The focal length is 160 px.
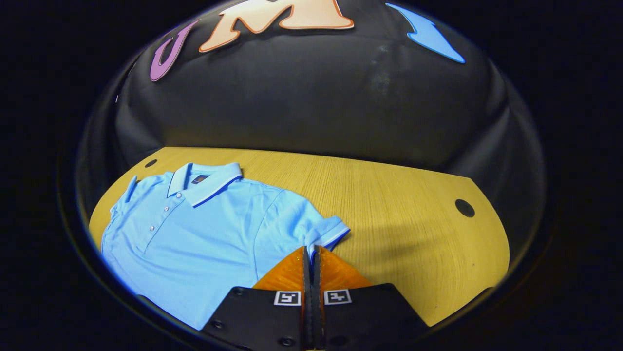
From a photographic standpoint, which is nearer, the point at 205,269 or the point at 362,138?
the point at 205,269

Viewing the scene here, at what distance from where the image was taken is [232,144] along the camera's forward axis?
0.357 m

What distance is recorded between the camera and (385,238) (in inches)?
6.30

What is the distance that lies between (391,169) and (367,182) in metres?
0.092

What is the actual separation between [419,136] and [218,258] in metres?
0.411

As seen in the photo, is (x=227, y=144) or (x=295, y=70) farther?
(x=227, y=144)

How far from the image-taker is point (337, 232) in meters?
0.148

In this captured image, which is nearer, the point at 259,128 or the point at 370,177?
the point at 370,177

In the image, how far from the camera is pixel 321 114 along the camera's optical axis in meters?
0.280

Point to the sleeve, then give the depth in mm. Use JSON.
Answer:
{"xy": [325, 234], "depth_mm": 147}

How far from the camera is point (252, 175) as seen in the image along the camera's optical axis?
267 millimetres

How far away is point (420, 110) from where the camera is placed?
0.229 metres

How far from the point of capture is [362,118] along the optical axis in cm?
27.0

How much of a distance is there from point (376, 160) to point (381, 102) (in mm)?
143

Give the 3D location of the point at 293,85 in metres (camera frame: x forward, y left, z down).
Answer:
(0.249, 0.034, -0.193)

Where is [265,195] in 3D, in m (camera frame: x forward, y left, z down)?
(0.220, 0.068, 0.033)

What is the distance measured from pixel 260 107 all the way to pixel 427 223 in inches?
15.11

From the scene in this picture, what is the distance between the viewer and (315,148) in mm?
331
